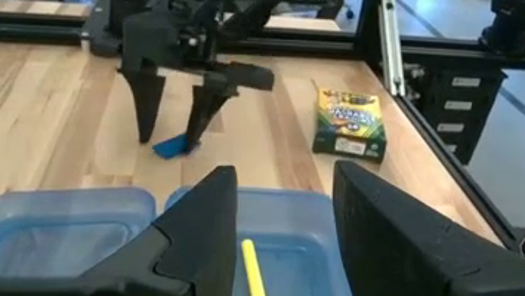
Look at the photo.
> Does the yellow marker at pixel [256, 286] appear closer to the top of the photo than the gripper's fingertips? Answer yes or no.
no
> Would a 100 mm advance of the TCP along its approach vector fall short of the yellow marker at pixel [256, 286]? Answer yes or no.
yes
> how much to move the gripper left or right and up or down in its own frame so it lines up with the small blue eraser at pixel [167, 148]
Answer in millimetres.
left: 83; down: 153
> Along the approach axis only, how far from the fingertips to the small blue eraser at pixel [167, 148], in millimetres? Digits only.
338
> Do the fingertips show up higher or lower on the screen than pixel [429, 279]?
higher
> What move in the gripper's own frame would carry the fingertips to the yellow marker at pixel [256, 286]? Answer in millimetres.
right: 1; down: 180; forward: 173
